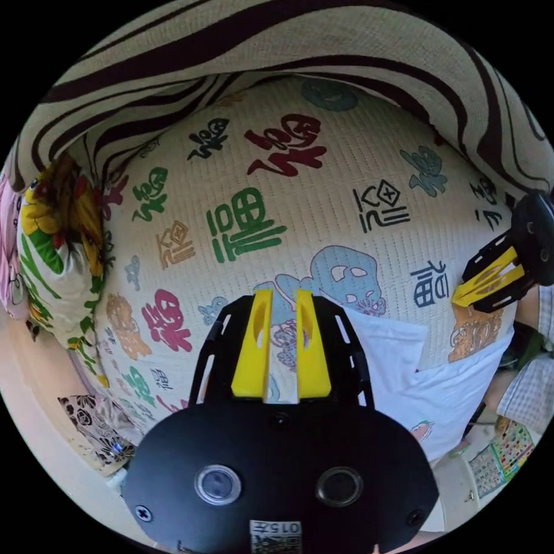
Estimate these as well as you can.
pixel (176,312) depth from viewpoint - 0.32 meters
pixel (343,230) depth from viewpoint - 0.24 meters
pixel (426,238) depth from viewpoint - 0.21 meters
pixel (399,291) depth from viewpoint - 0.23 meters
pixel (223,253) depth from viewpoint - 0.28 meters
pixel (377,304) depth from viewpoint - 0.24 meters
